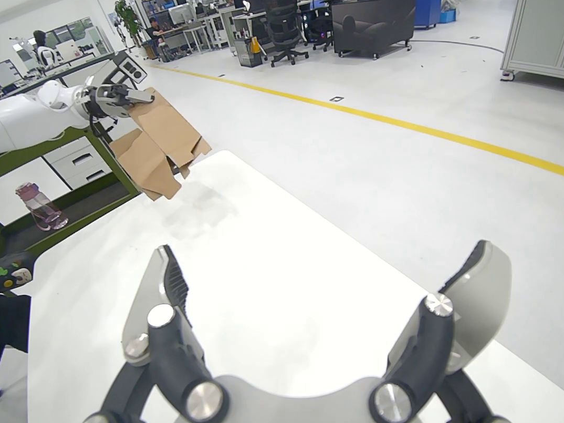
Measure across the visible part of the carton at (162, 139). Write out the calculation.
Physical size ≈ 16.1 cm
Endpoints: (128, 173), (184, 118)
Apparent size = sqrt((184 - 128)^2 + (173 - 118)^2) = 78 px
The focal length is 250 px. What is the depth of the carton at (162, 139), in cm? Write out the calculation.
Distance from the camera = focal length * physical size / apparent size = 250 * 16.1 / 78 = 51.6 cm
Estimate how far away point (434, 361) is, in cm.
6.6
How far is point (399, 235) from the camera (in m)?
1.17
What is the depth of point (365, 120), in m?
1.93
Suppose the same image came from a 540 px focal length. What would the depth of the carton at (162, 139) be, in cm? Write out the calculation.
Distance from the camera = focal length * physical size / apparent size = 540 * 16.1 / 78 = 111.5 cm
